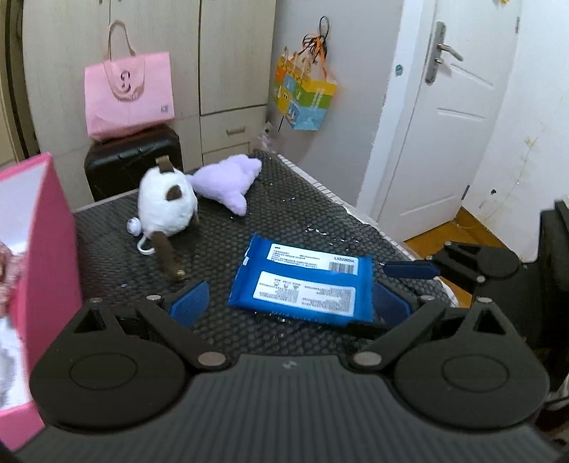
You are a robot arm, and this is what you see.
How far from the surface at (416, 21) is the surface at (372, 144)? No need to be exact. Spell it out.
Answer:
Forty-three centimetres.
How far into the scene is the surface at (436, 196), counting from the camera? No need to be exact. Spell it out.
Answer:
One hundred seventeen centimetres.
What is the true 3D distance from the surface at (291, 58) to the surface at (492, 187)? No need to be exact. Spell it out.
Answer:
One hundred thirty-four centimetres.
Which is the closer of the two, the surface at (291, 58) or the surface at (492, 187)?
Answer:
The surface at (291, 58).
How far are the surface at (96, 78) and the surface at (297, 99) from each other? No need to be exact. Spell it out.
Answer:
Seventy-one centimetres.
